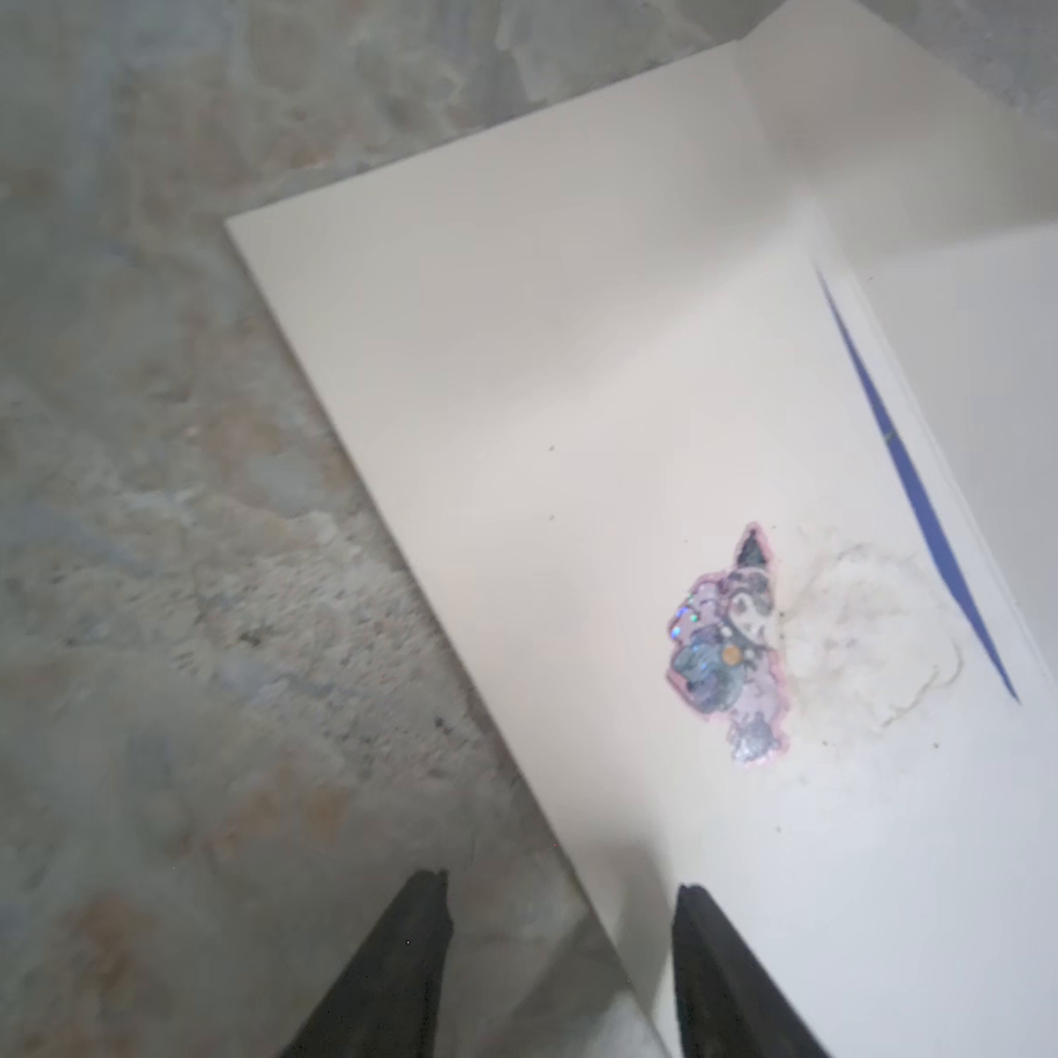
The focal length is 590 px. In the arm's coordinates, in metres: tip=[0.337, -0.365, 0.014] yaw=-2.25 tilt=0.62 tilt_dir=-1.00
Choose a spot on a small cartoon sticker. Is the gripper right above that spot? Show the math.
Small cartoon sticker: pixel (726, 663)
Going straight down, the gripper lands at: (544, 887)
Error right in the picture: about 0.034 m
Error up in the picture: about 0.035 m
Picture right, in the arm's axes = (cos(yaw), sin(yaw)) = (cos(-2.25), sin(-2.25)) = (-0.628, -0.778)
Picture up, in the arm's axes = (-sin(yaw), cos(yaw)) = (0.778, -0.628)
Move = error right * picture right + error up * picture up = 0.034 * (-0.628, -0.778) + 0.035 * (0.778, -0.628) = (0.006, -0.048) m
New position = tip + move = (0.337, -0.365) + (0.006, -0.048) = (0.343, -0.413) m
Distance to move = sqrt(0.006^2 + (-0.048)^2) = 0.048 m
Lined up (within 0.02 m)? 0.048 >= 0.02, so no
